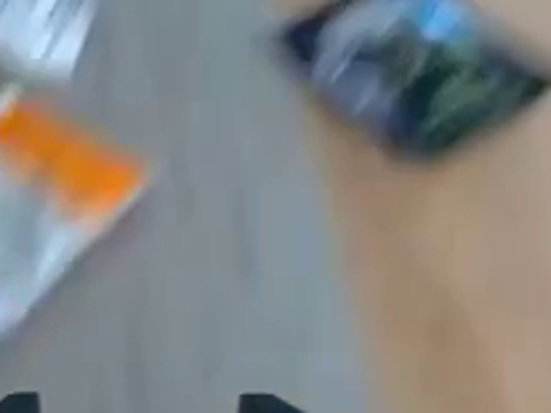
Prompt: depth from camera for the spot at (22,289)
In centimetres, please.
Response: 24.0 centimetres

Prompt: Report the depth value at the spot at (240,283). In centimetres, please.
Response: 25.5 centimetres

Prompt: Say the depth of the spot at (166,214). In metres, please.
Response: 0.266 metres

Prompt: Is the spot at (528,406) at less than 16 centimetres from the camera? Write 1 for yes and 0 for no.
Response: 0

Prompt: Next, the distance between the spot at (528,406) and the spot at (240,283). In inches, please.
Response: 3.2 inches

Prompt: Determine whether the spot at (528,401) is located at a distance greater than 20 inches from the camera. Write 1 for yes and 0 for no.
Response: 0

